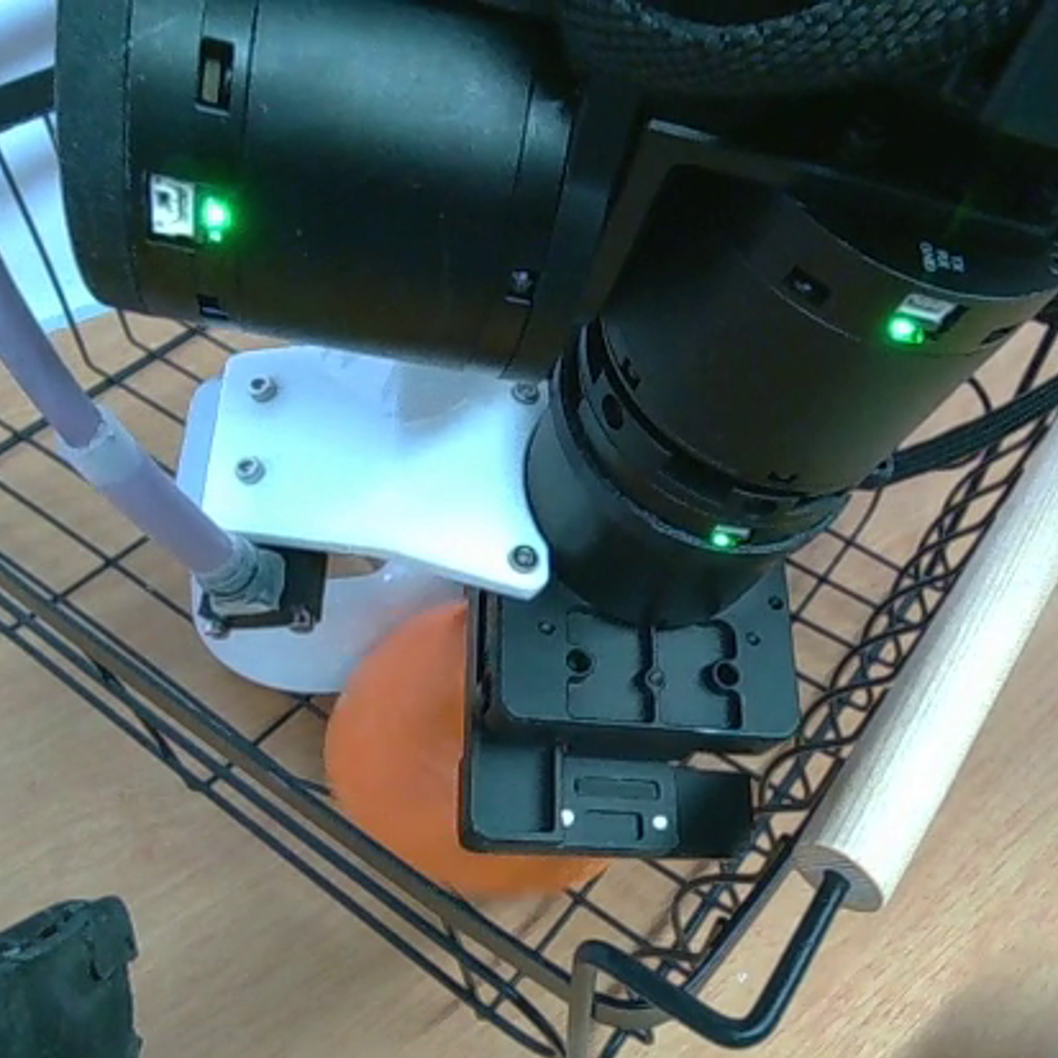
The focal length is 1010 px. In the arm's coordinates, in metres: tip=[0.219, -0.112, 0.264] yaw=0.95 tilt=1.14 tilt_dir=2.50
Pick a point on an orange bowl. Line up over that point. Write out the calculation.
Orange bowl: at (393, 749)
Spot straight below the gripper: below the image
Gap right in the image ≈ -0.060 m
Gap up in the image ≈ 0.133 m
Image right, in the arm's axes = (cos(yaw), sin(yaw)) = (cos(0.95), sin(0.95)) = (0.582, 0.813)
Image up, in the arm's axes = (-sin(yaw), cos(yaw)) = (-0.813, 0.582)
Move = gap right × image right + gap up × image up = -0.060 × (0.582, 0.813) + 0.133 × (-0.813, 0.582) = (-0.143, 0.029) m
Target = tip + move = (0.219, -0.112) + (-0.143, 0.029) = (0.076, -0.083) m
Distance to move = √((-0.143)² + 0.029²) = 0.146 m
Lined up before moving (within 0.02 m)? 0.146 ≥ 0.02, so no
